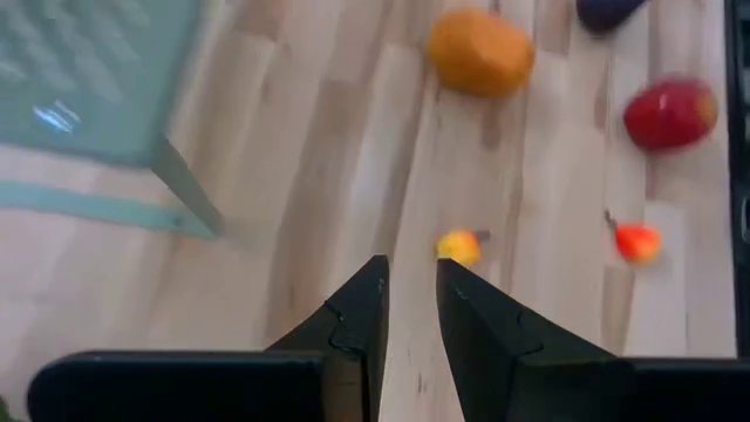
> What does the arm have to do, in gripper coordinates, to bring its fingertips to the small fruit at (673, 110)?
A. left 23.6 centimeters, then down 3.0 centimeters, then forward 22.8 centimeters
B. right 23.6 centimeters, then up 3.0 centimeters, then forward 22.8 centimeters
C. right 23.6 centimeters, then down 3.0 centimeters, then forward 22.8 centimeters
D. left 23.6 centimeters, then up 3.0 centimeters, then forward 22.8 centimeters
B
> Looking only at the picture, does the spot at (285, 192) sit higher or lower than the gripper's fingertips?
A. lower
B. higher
B
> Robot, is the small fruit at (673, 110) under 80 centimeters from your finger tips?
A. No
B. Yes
B
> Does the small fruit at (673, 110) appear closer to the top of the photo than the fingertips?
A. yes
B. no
A
